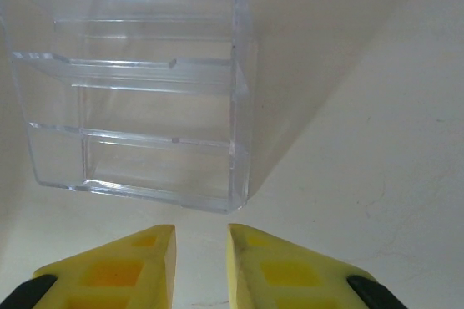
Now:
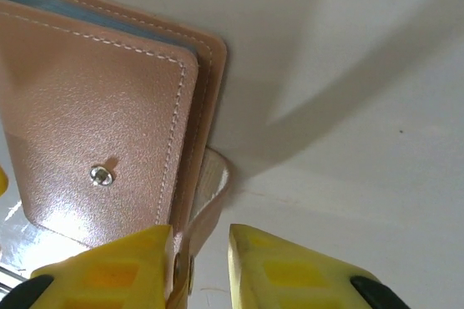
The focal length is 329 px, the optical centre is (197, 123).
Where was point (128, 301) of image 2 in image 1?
on the gripper
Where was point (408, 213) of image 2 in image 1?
out of view
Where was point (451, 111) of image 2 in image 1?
out of view
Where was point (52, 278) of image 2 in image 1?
on the gripper
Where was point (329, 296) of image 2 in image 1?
on the gripper
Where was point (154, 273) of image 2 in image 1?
on the gripper
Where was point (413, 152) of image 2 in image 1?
out of view
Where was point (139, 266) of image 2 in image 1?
on the gripper
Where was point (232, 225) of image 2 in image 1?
on the gripper
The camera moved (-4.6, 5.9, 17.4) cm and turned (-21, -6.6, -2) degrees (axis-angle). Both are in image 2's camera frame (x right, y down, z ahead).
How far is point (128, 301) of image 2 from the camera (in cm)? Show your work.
In image 1: it moves with the camera, so can't triangulate
Depth by eye ≈ 5.6 cm
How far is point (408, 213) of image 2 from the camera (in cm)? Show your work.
In image 1: out of view, so can't triangulate
Depth by eye ≈ 9.8 cm
